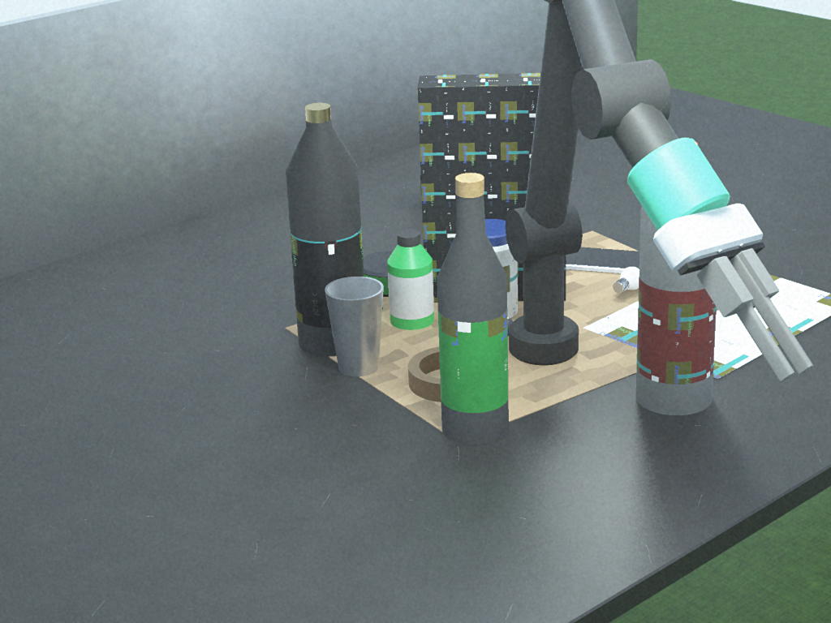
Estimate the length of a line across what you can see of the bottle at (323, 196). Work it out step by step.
True size ≈ 31.7 cm
Endpoints: (318, 103), (332, 355)
Size in pixels = √((332 - 318)² + (355 - 103)²) = 252 px
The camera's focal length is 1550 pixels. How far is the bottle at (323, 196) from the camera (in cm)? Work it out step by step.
Depth = focal length · true size / size in pixels = 1550 · 31.7 / 252 = 195.0 cm
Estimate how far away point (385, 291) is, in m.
2.094
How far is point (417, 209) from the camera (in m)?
2.396
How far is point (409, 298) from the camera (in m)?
1.985
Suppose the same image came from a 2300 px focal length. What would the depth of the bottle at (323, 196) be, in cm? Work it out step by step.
Depth = focal length · true size / size in pixels = 2300 · 31.7 / 252 = 289.3 cm
